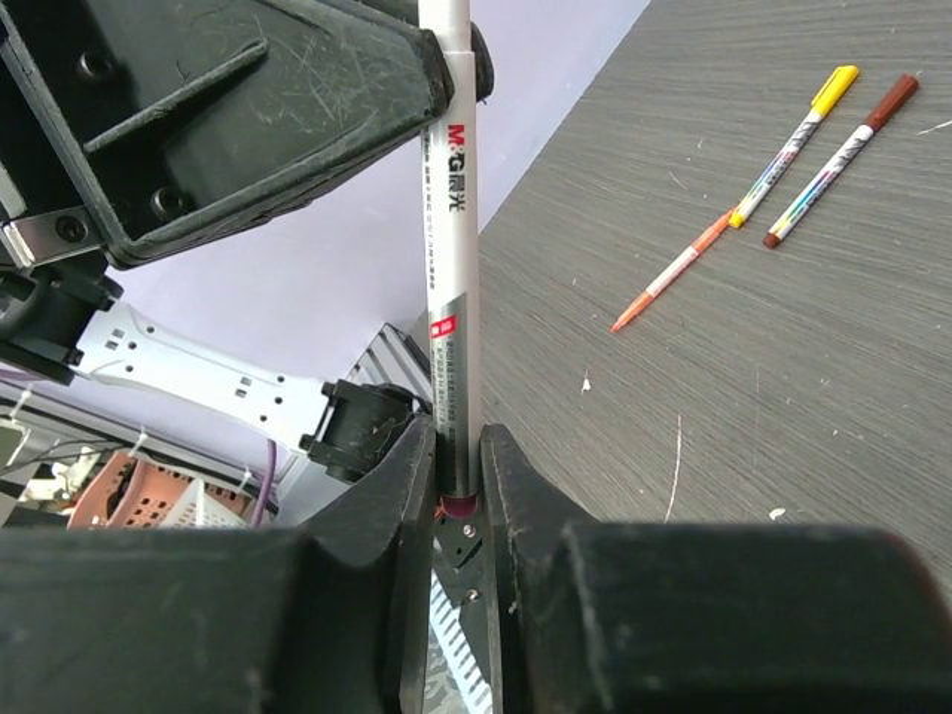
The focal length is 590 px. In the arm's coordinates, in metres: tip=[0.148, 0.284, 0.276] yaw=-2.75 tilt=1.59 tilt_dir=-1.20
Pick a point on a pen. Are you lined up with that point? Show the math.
Pen: pixel (908, 85)
Going straight down, the gripper lands at: (838, 648)
Error right in the image ≈ 0.180 m
Error up in the image ≈ 0.314 m
Image right, in the arm's axes = (cos(yaw), sin(yaw)) = (cos(-2.75), sin(-2.75)) = (-0.924, -0.382)
Image up, in the arm's axes = (-sin(yaw), cos(yaw)) = (0.382, -0.924)
Move = error right * image right + error up * image up = 0.180 * (-0.924, -0.382) + 0.314 * (0.382, -0.924) = (-0.046, -0.359) m
Target = tip + move = (0.148, 0.284) + (-0.046, -0.359) = (0.102, -0.075) m
Length of the move = sqrt((-0.046)^2 + (-0.359)^2) = 0.362 m
Lined up (within 0.02 m)? 0.362 >= 0.02, so no
